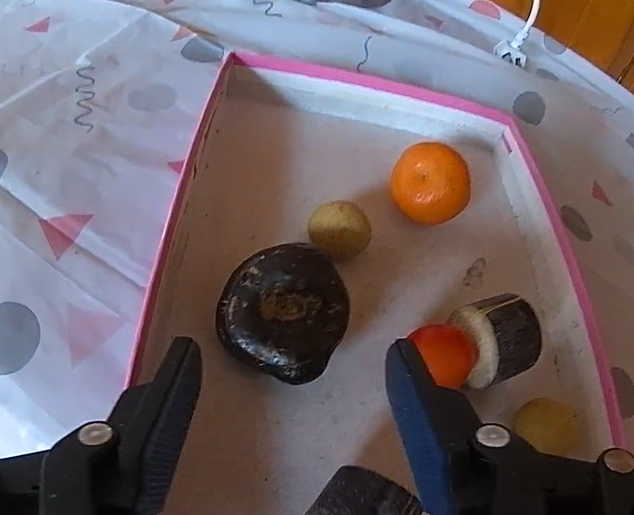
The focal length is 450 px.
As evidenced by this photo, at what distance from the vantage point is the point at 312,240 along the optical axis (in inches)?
7.67

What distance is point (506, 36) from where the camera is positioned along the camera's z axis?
425 mm

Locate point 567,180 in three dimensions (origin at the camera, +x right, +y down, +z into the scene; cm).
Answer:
(18.8, -5.4, 29.6)

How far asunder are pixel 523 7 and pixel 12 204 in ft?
1.749

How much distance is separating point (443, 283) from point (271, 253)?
0.091 metres

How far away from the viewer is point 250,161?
0.733 feet

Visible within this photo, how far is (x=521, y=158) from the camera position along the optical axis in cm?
24.8

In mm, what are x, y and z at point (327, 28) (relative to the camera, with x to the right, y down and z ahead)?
(10, -176, 315)

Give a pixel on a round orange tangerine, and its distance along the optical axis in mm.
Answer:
(429, 183), 204 mm

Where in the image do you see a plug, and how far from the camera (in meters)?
(513, 48), 0.366 meters

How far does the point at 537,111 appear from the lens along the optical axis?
0.328m

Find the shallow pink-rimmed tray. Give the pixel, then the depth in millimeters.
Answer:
[179,216], 168 millimeters

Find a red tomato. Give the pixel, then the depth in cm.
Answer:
[443, 355], 15.6 cm

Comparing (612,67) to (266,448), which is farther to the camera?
(612,67)

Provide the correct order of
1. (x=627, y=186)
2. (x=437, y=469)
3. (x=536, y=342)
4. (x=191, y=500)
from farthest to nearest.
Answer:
1. (x=627, y=186)
2. (x=536, y=342)
3. (x=191, y=500)
4. (x=437, y=469)

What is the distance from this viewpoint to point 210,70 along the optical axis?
0.894 ft

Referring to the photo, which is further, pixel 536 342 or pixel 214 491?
pixel 536 342

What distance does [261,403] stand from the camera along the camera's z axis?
0.155 m

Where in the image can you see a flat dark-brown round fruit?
(283, 313)

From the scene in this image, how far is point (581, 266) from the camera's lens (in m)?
0.245

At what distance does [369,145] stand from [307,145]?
0.038 metres

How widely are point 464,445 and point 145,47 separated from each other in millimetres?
304
